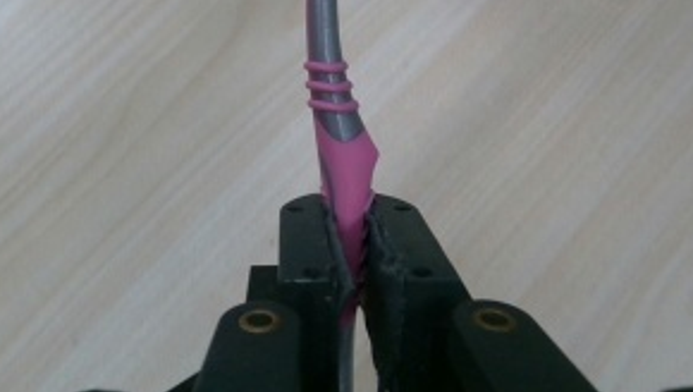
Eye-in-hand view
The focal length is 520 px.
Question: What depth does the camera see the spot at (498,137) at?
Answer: about 197 millimetres

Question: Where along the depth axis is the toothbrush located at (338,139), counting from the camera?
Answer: about 95 millimetres

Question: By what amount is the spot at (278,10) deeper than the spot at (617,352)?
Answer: about 35 millimetres

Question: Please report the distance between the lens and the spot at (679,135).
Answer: about 198 millimetres

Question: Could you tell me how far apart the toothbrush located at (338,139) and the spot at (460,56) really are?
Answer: about 127 millimetres

